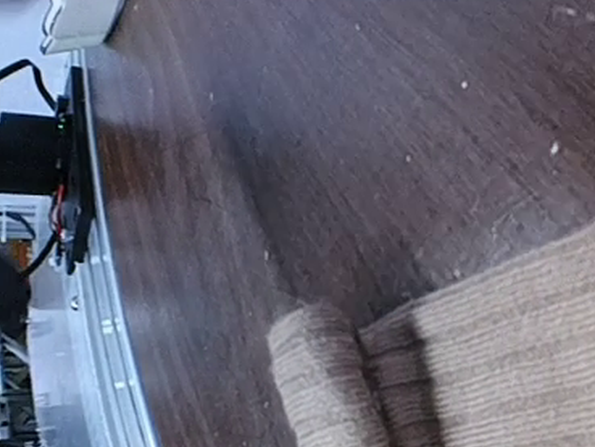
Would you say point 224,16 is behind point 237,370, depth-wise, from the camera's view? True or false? true
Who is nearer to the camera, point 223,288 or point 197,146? point 223,288
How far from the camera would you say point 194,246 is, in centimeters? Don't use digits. nineteen centimetres
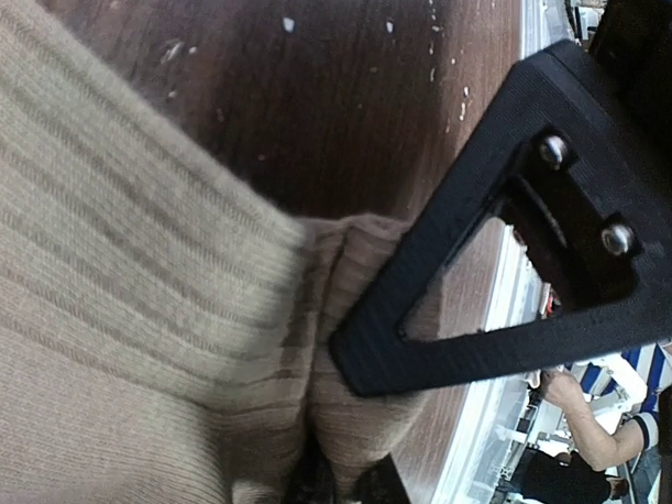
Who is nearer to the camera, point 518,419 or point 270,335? point 270,335
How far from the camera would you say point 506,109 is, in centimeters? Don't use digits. seven centimetres
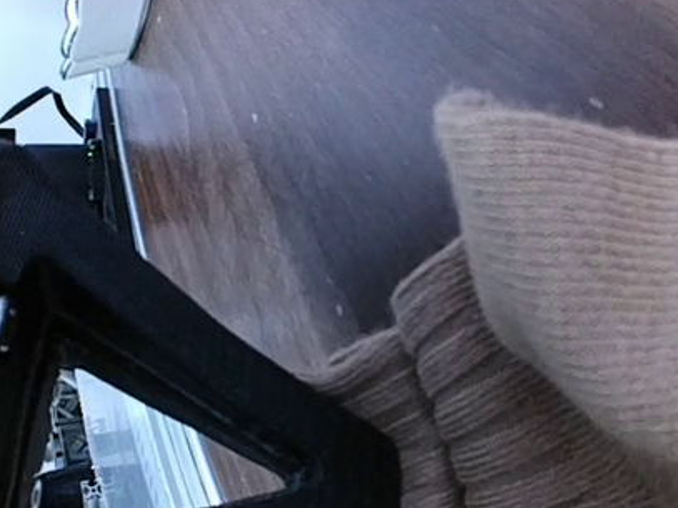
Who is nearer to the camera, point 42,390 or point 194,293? point 42,390
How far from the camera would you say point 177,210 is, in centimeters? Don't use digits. twenty-three centimetres
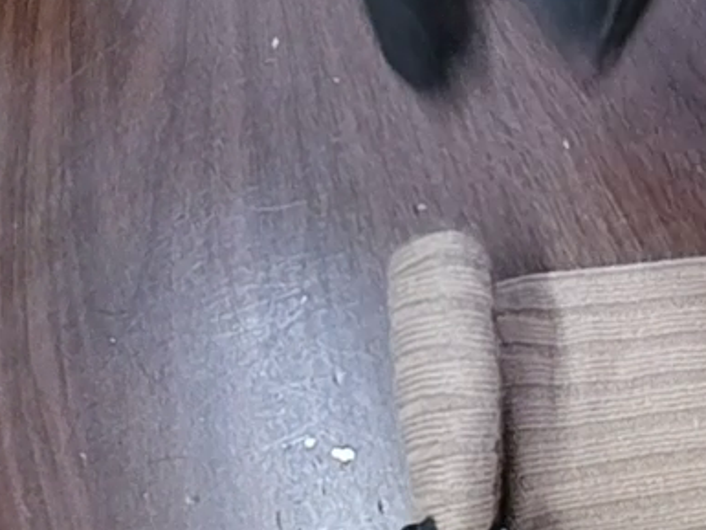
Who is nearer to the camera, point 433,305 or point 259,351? point 433,305
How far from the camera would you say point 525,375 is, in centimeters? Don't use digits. eleven centimetres
